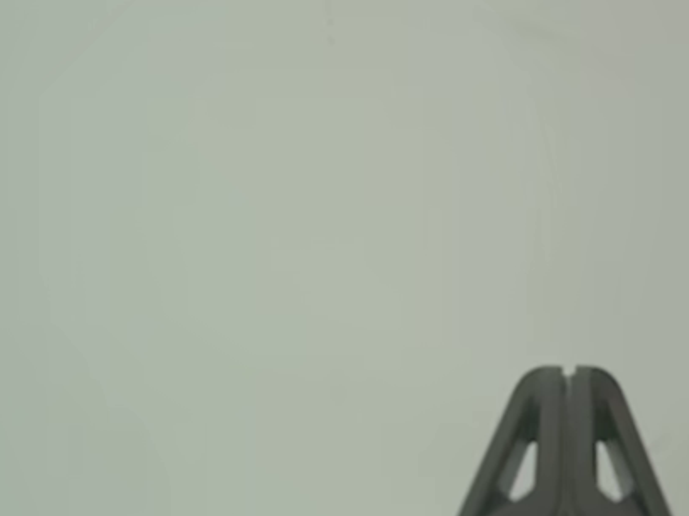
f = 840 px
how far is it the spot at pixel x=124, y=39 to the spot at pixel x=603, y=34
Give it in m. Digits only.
0.296
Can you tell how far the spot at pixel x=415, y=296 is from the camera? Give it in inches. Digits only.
24.1
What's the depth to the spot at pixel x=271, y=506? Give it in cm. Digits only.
71.8
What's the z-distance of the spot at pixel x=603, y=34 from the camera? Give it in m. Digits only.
0.513
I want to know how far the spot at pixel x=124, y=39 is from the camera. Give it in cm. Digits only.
57.4
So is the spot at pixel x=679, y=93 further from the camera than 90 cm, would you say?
no
